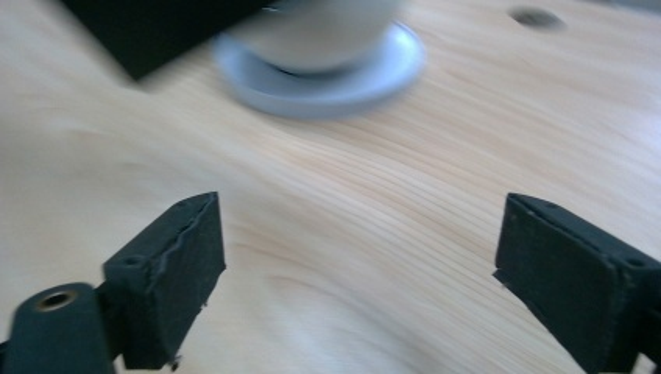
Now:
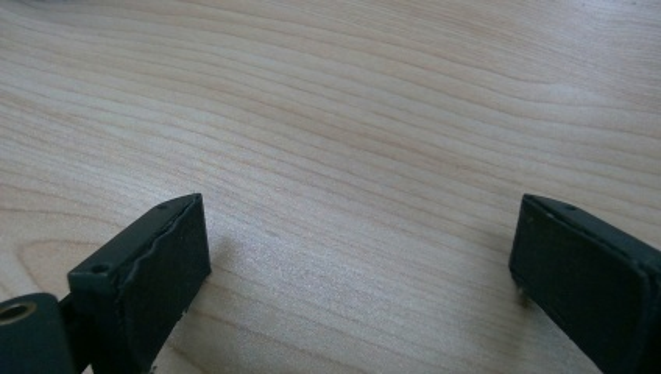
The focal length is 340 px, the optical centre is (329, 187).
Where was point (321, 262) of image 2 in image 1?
[464, 335]
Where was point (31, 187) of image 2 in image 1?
[276, 240]
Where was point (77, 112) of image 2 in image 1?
[302, 196]
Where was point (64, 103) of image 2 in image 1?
[294, 188]
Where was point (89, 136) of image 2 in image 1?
[310, 214]
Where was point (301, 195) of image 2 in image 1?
[450, 285]
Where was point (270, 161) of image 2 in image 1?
[428, 257]
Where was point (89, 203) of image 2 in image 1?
[312, 258]
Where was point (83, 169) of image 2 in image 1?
[307, 235]
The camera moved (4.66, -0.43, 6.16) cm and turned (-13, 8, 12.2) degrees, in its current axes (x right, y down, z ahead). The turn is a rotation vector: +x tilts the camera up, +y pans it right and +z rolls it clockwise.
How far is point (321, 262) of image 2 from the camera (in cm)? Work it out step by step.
In image 1: (464, 335)
Lens distortion: small
With the camera's turn undone = (464, 335) rotated by (13, -8, -12.2) degrees = (423, 223)
Parallax in x = 423 - 321 = 102 px
Pixels from centre = 423 - 329 = 94 px
Depth = (focal length * move right - pixels from centre * move ahead) / parallax = (340 * 4.66 - 94 * 6.16) / 102 = (1584.4 - 579.04) / 102 = 1005.36 / 102 = 9.9 cm
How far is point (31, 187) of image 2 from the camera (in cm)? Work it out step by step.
In image 1: (276, 240)
Lens distortion: small
With the camera's turn undone = (276, 240) rotated by (13, -8, -12.2) degrees = (232, 179)
Parallax in x = 232 - 31 = 201 px
Pixels from centre = 232 - 329 = -97 px
Depth = (focal length * move right - pixels from centre * move ahead) / parallax = (340 * 4.66 - (-97) * 6.16) / 201 = (1584.4 - (-597.52)) / 201 = 2181.92 / 201 = 10.9 cm
